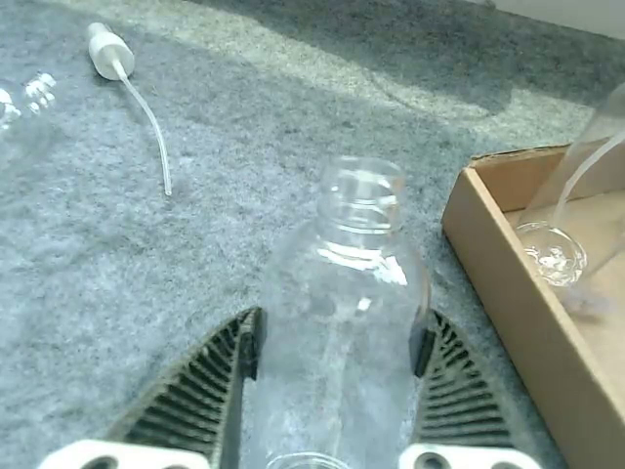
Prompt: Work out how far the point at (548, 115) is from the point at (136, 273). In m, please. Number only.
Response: 0.261

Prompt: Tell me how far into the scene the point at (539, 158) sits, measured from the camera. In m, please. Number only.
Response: 0.204

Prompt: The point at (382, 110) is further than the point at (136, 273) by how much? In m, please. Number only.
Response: 0.079

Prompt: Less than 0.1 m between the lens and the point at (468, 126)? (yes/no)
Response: no

